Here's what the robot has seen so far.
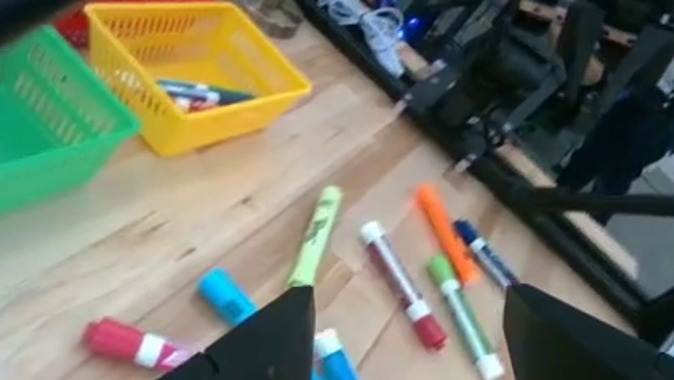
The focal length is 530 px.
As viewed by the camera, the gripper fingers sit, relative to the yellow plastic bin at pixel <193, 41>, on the right.
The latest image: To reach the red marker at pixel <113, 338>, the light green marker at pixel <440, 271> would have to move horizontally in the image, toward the left.
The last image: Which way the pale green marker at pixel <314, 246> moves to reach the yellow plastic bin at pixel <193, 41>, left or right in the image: left.
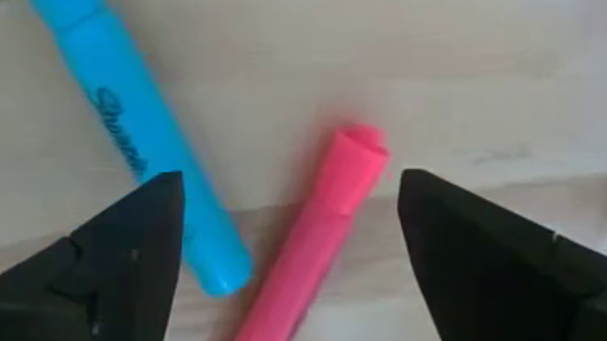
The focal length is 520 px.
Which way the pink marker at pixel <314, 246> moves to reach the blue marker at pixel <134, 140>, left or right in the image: left.
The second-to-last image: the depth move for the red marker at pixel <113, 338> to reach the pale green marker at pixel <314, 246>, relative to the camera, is farther
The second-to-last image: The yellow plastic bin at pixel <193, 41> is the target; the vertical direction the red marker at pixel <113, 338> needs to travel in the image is up.
